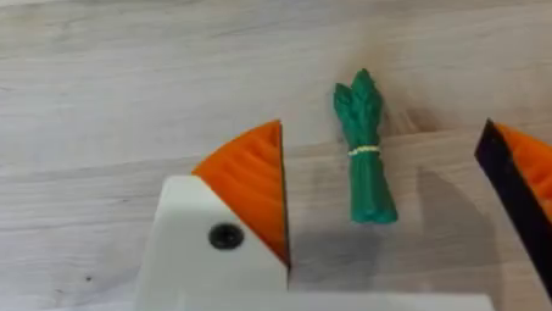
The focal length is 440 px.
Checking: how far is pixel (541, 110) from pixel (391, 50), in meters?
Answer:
~0.081 m.
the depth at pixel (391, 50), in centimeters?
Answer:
~18.1 cm.
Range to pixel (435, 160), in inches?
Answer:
~8.0 in.
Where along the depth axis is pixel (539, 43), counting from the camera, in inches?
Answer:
~7.4 in.
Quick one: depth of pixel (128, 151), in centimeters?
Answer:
~18.8 cm.
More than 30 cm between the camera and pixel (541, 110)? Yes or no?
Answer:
No.
